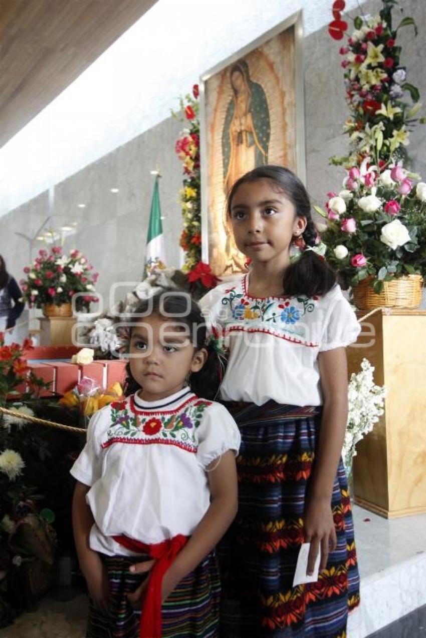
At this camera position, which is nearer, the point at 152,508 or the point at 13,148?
the point at 152,508

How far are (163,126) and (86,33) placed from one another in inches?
56.1

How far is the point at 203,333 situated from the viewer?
1319 mm

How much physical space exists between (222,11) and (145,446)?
5.36 meters

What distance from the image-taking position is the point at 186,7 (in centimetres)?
581

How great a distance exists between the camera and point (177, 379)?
122 cm

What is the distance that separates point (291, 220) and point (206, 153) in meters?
3.63

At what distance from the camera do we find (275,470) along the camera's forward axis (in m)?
1.32

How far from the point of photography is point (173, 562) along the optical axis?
108 centimetres

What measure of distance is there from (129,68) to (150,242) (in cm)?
266

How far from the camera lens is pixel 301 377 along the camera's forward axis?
1318mm

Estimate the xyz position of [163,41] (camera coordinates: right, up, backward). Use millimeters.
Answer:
(-608, 3424, -6328)

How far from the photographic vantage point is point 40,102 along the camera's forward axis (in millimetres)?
7203

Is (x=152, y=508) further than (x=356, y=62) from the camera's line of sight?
No

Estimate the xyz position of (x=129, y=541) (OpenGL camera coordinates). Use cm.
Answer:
(-18, -49, -112)

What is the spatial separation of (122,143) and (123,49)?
48.8 inches

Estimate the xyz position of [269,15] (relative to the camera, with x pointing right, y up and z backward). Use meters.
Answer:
(0.51, 2.75, -4.66)

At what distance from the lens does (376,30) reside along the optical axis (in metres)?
3.01

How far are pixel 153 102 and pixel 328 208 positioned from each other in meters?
4.83

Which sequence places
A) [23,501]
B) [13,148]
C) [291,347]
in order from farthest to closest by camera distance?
1. [13,148]
2. [23,501]
3. [291,347]

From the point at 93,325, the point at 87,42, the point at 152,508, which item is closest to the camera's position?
the point at 152,508

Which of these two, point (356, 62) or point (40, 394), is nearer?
point (40, 394)

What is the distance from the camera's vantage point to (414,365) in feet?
8.04
